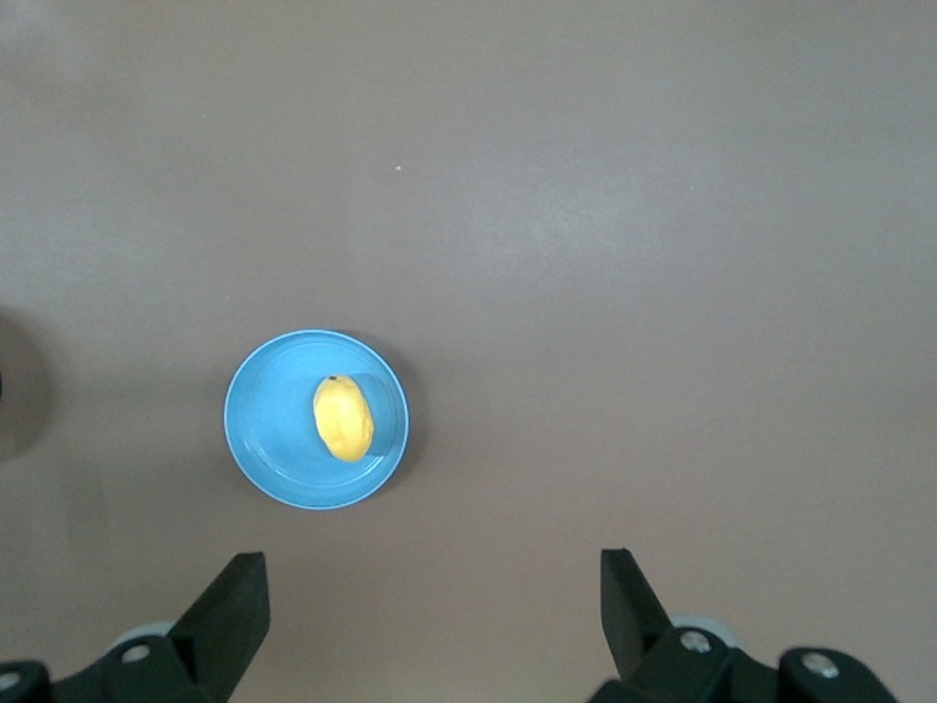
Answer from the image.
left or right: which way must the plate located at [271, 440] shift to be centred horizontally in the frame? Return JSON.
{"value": "right"}
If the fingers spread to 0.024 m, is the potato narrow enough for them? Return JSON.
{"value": false}
